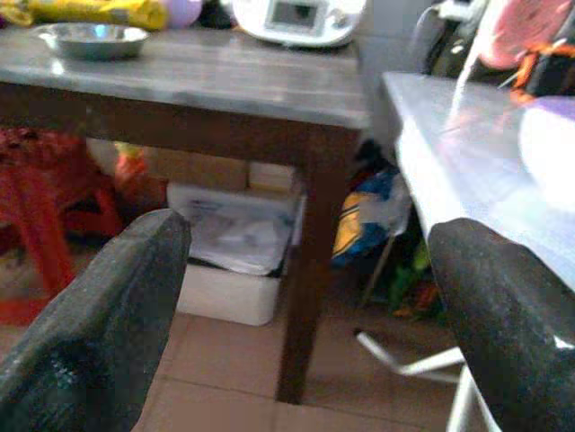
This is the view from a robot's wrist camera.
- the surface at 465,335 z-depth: 3 in.
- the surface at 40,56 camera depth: 21 in.
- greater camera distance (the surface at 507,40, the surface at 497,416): The surface at 507,40.
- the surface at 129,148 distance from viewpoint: 43 in.
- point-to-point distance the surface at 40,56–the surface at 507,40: 29 in.
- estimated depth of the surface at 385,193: 33 in.
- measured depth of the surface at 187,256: 4 in.
